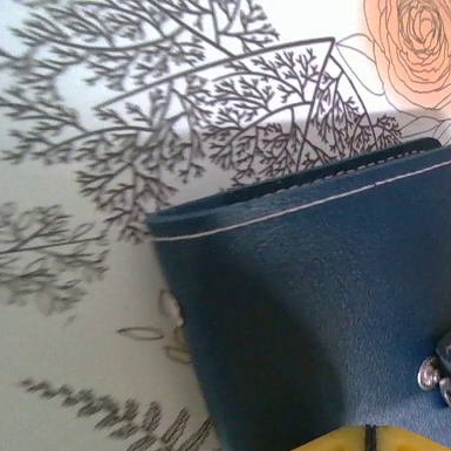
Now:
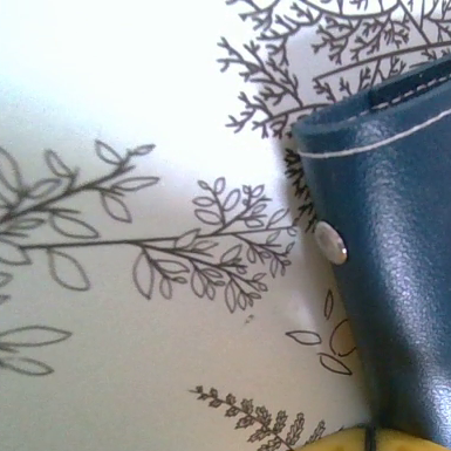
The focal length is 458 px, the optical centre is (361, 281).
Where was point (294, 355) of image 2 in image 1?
[132, 350]
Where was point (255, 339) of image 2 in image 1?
[82, 337]
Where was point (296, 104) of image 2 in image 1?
[80, 132]
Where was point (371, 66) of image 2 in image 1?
[163, 87]
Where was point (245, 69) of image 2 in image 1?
[11, 110]
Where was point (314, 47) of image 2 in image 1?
[87, 81]
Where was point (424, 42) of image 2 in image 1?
[226, 56]
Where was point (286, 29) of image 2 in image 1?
[51, 71]
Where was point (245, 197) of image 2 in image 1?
[40, 216]
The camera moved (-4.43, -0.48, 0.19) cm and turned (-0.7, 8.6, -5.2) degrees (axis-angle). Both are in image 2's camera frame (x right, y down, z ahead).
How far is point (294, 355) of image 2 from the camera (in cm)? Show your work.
Match in image 1: (132, 350)
Lens distortion: small
Corrected for the turn = (132, 350) rotated by (0.7, -8.6, 5.2) degrees = (33, 324)
Shift in x = 33 - 294 = -261 px
Pixels from centre = 33 - 361 = -328 px
Depth = (focal length × move right - pixels from centre × move ahead) / shift = (458 × (-4.43) - (-328) × 0.19) / (-261) = (-2028.94 - (-62.32)) / (-261) = -1966.62 / (-261) = 7.5 cm
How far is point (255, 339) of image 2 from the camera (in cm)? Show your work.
Match in image 1: (82, 337)
Lens distortion: small
Corrected for the turn = (82, 337) rotated by (0.7, -8.6, 5.2) degrees = (-26, 306)
Shift in x = -26 - 255 = -281 px
Pixels from centre = -26 - 361 = -387 px
Depth = (focal length × move right - pixels from centre × move ahead) / shift = (458 × (-4.43) - (-387) × 0.19) / (-281) = (-2028.94 - (-73.53)) / (-281) = -1955.41 / (-281) = 7.0 cm
